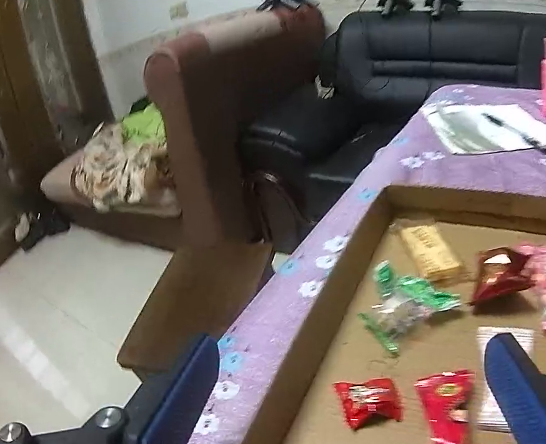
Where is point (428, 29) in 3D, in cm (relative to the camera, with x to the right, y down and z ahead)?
(59.4, -79.5, 133.0)

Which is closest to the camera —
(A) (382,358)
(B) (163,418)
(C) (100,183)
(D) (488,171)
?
(B) (163,418)

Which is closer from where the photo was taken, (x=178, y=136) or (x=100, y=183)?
(x=178, y=136)

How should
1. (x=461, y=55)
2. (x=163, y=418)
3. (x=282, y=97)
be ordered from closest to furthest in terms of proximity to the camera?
(x=163, y=418)
(x=461, y=55)
(x=282, y=97)

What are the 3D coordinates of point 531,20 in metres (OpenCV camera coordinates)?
(0.988, -0.841, 1.128)

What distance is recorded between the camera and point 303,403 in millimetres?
233

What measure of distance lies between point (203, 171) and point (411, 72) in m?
0.911

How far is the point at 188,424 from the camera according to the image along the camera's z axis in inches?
3.66

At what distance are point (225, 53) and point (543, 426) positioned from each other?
1.394 meters

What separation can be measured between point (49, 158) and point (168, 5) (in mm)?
1445

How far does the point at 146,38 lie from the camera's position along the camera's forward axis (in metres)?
2.523

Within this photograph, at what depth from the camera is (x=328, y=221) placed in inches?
15.58

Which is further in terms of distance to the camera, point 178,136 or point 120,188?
point 120,188

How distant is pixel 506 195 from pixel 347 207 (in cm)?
16.8

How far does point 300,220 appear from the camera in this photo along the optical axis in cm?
147.5

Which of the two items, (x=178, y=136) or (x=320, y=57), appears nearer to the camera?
(x=178, y=136)

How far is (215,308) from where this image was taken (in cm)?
74.9

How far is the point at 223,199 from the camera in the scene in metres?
1.462

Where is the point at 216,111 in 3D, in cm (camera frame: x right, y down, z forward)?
(-21.1, -38.8, 132.3)

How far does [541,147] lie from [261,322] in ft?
1.447

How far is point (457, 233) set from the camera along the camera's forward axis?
330 millimetres

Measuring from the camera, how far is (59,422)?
1165mm

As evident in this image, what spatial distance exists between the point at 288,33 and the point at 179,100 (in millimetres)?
627
